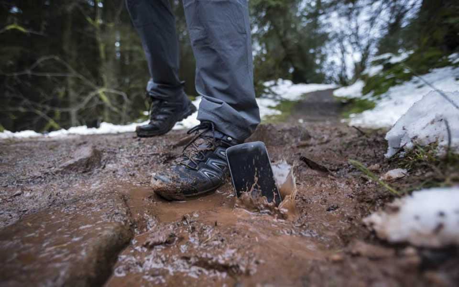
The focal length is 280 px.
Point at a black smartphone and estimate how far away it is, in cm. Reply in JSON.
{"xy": [252, 170], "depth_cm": 55.9}
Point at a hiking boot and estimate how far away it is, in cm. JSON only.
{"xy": [196, 165], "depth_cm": 60.6}
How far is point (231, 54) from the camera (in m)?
0.614
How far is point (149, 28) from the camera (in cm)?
90.7
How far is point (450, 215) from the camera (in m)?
0.290
